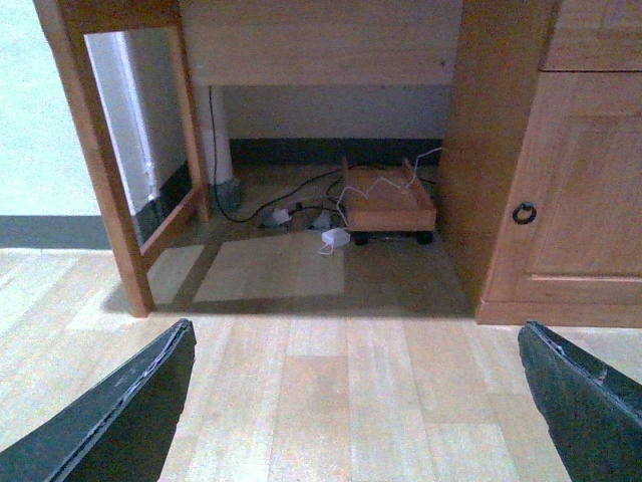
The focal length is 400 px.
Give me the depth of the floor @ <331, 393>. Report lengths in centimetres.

72.7 cm

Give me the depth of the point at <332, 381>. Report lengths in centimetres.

75.2 cm

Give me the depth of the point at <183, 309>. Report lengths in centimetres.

92.2 cm

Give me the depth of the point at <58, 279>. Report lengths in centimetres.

101.6 cm

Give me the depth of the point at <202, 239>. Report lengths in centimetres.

119.0 cm

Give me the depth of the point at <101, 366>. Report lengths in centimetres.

77.7 cm

